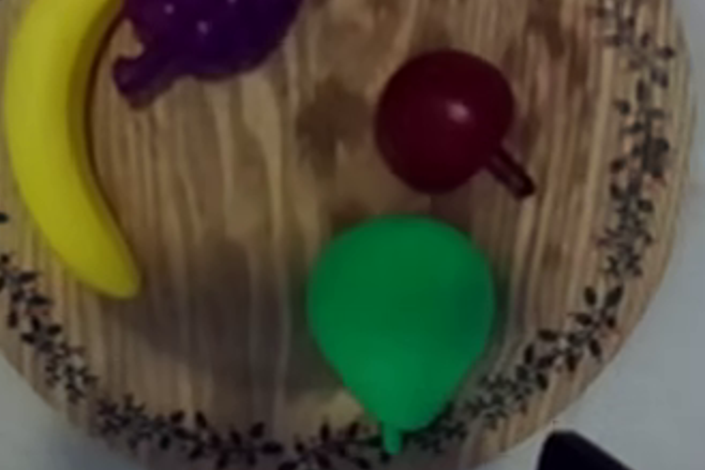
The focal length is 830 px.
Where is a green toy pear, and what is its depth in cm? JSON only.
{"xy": [401, 310], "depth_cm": 29.6}
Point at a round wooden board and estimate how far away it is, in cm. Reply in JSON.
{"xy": [241, 170], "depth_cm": 34.7}
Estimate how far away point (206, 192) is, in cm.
35.2
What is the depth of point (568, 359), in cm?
33.0
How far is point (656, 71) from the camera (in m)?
0.295
